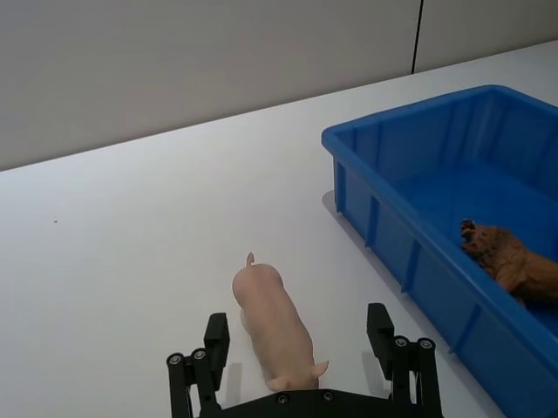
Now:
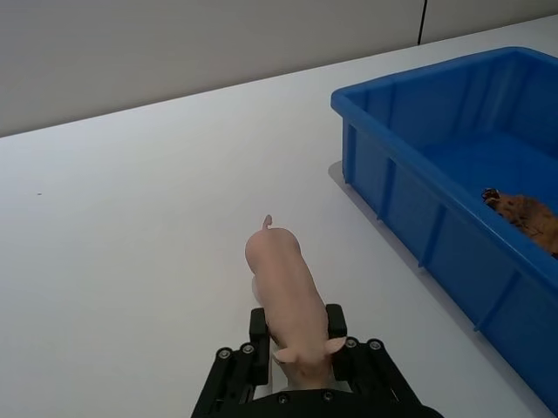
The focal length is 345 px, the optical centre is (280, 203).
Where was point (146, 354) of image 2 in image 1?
[152, 373]
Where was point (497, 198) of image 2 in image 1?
[472, 228]
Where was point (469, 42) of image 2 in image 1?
[460, 71]
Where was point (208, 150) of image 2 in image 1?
[211, 178]
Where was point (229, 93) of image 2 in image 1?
[232, 122]
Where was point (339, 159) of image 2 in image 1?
[332, 189]
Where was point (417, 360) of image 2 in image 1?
hidden
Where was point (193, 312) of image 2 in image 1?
[194, 333]
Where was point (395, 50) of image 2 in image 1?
[390, 78]
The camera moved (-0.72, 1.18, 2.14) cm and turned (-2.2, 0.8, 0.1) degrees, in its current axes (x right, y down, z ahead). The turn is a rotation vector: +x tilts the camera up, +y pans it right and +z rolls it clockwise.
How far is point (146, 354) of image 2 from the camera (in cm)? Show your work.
Match in image 1: (152, 373)
Lens distortion: small
Without the rotation = (152, 373) rotated by (2.2, -0.8, -0.1) degrees = (149, 358)
Parallax in y = 358 - 354 = 4 px, too small to triangulate
Depth ≈ 17.6 cm
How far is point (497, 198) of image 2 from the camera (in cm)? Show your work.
Match in image 1: (472, 228)
Lens distortion: small
Without the rotation = (472, 228) rotated by (2.2, -0.8, -0.1) degrees = (465, 214)
Parallax in x = 465 - 497 = -32 px
Pixels from centre = 465 - 280 = 185 px
Depth = (focal length × move right - pixels from centre × move ahead) / parallax = (345 × (-0.72) - 185 × 2.14) / (-32) = (-248.4 - 395.9) / (-32) = -644.3 / (-32) = 20.1 cm
